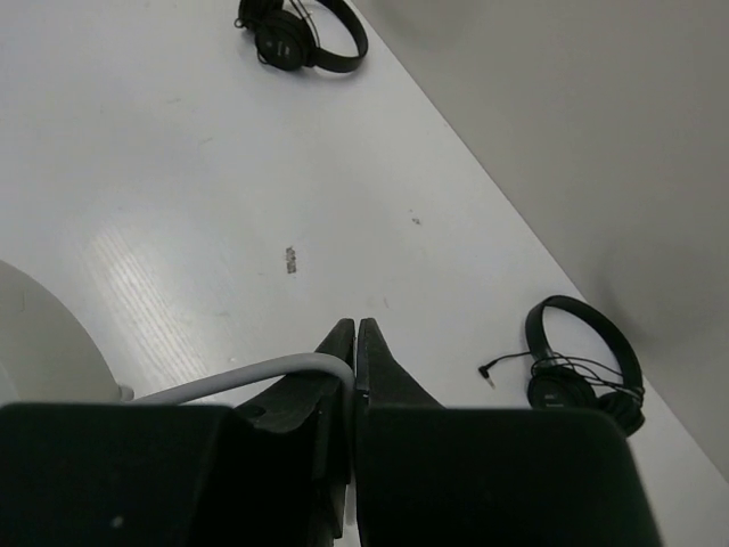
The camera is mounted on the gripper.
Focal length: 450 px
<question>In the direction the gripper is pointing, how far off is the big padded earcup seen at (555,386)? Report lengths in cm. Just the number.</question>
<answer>13.0</answer>
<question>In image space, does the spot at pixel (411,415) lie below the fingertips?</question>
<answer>yes</answer>
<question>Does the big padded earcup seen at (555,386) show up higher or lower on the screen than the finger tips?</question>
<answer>lower</answer>
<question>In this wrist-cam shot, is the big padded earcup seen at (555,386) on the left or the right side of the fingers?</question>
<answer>right</answer>
